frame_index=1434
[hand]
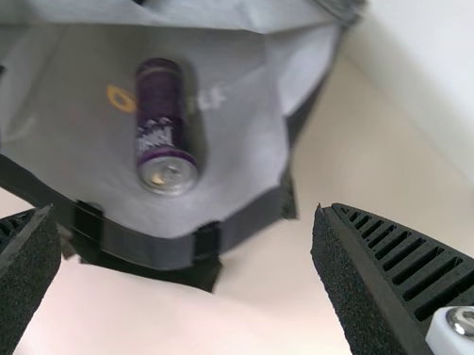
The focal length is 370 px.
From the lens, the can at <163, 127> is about 33.9 cm away.
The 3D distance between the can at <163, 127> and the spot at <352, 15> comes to 19.4 cm.
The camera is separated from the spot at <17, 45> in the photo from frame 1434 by 24.1 cm.
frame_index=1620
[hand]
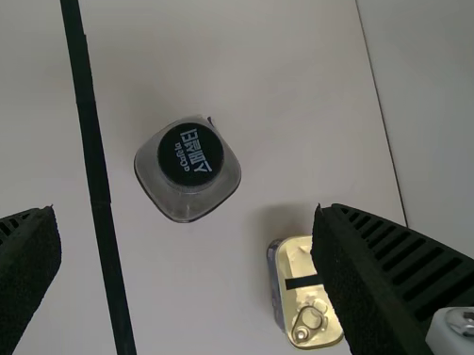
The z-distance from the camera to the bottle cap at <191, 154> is 21.3 cm.
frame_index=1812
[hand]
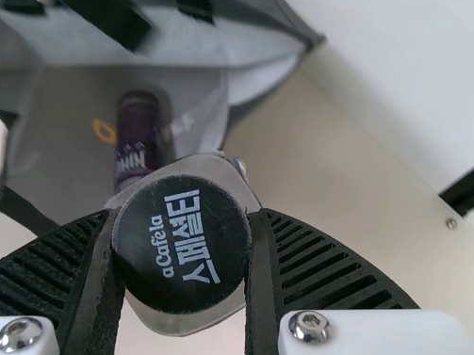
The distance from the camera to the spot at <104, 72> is 27.5 cm.
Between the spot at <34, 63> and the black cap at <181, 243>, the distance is 23.9 cm.
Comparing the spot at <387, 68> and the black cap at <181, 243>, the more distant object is the spot at <387, 68>.
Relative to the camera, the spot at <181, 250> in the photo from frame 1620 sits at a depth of 36.3 cm.
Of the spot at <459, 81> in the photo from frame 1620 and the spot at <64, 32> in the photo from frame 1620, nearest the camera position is the spot at <459, 81> in the photo from frame 1620.
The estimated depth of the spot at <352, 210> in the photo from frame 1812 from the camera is 47.2 cm.
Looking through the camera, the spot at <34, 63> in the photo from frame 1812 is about 26.6 cm away.
